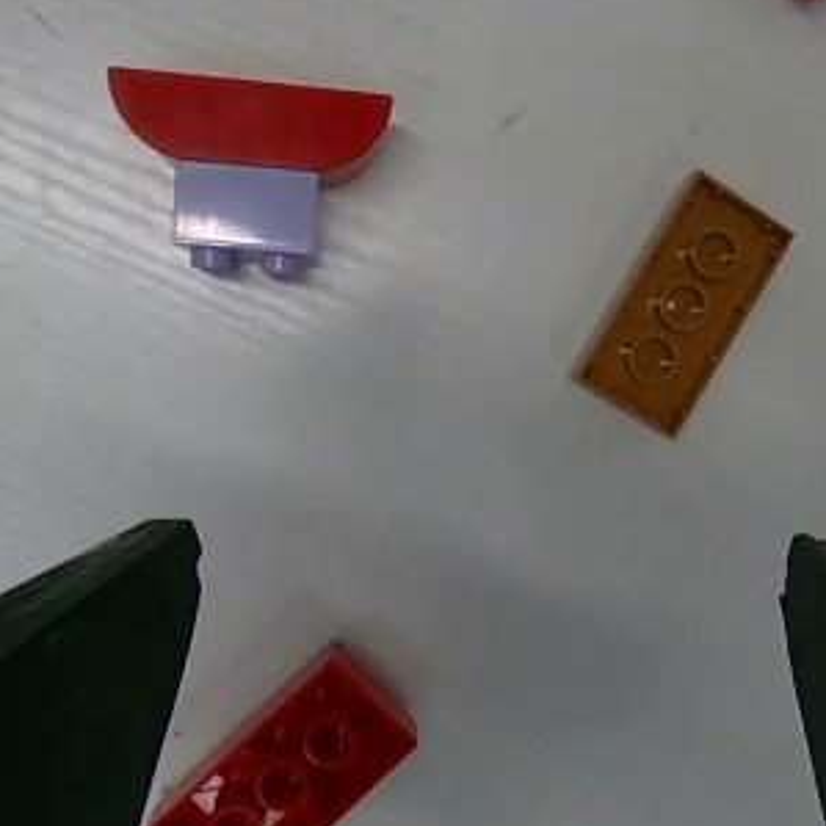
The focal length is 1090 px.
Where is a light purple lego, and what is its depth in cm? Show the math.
Position in the image: (230, 208)
Edge pixels: (175, 216), (315, 227)
Apparent size = √((315 − 175)² + (227 − 216)²) = 140 px
Actual size ≈ 3.1 cm
Distance = focal length × actual size / apparent size = 1090 × 3.1 / 140 = 24.1 cm
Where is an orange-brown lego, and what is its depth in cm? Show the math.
Position in the image: (714, 255)
Edge pixels: (623, 407), (745, 202)
Apparent size = √((745 − 623)² + (407 − 202)²) = 239 px
Actual size ≈ 6.3 cm
Distance = focal length × actual size / apparent size = 1090 × 6.3 / 239 = 28.7 cm
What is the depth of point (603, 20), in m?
0.284
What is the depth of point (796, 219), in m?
0.297
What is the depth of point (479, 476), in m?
0.290
